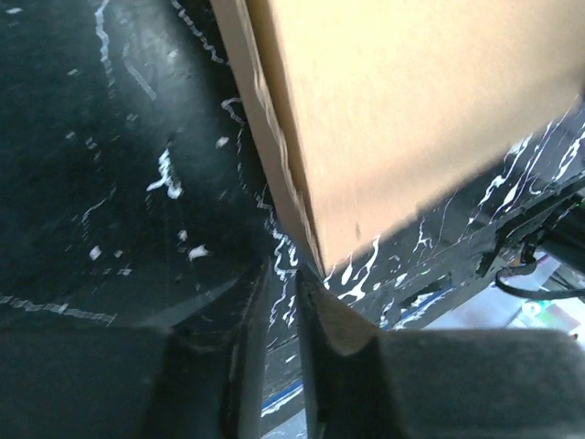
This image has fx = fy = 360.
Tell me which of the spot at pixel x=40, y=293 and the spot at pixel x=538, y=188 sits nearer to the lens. spot at pixel x=40, y=293
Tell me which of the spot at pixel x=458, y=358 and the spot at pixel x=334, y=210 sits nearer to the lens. spot at pixel x=458, y=358
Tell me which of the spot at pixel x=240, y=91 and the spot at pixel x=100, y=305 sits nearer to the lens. spot at pixel x=240, y=91
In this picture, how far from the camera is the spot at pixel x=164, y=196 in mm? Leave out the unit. 108
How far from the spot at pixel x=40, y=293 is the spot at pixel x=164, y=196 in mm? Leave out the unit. 46
